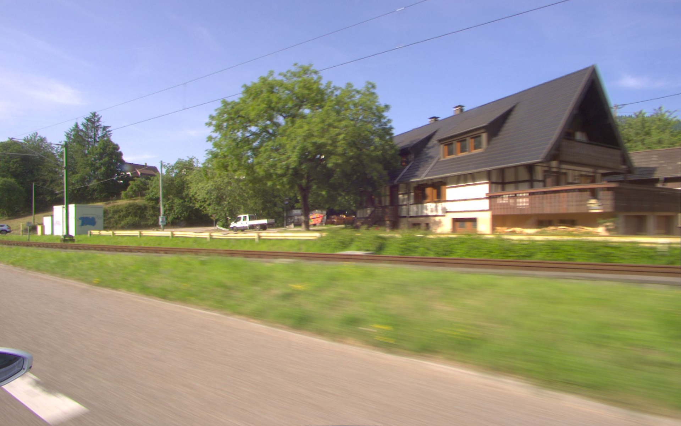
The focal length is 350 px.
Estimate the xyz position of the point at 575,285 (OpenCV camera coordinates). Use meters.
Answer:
(3.35, 0.90, 4.97)

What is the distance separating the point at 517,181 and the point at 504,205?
1.89 metres

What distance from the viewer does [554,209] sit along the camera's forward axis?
56.3 feet

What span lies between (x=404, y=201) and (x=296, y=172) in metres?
9.04

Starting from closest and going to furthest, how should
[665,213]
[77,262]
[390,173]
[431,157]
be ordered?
[77,262]
[665,213]
[431,157]
[390,173]

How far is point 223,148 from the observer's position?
24.8 meters

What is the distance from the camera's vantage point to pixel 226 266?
7.18 m

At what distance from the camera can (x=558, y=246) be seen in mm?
10951

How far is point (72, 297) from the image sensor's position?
21.9 feet

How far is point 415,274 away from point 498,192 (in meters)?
16.1

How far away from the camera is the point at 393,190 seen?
28.7 m

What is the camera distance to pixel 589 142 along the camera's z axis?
2235 centimetres

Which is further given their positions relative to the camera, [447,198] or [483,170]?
[447,198]

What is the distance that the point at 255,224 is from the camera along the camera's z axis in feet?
150

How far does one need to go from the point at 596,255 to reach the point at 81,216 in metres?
40.2

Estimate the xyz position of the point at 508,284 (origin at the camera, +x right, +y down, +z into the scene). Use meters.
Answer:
(2.46, 0.91, 5.10)

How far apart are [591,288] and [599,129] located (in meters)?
22.1

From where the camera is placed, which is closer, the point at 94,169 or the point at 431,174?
the point at 431,174

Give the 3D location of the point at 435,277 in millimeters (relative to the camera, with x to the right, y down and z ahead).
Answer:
(1450, 849, 5319)

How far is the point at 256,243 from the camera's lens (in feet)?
59.1

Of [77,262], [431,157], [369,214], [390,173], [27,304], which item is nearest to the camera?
[27,304]

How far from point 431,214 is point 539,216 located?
712 centimetres

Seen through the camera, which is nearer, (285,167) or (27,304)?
(27,304)
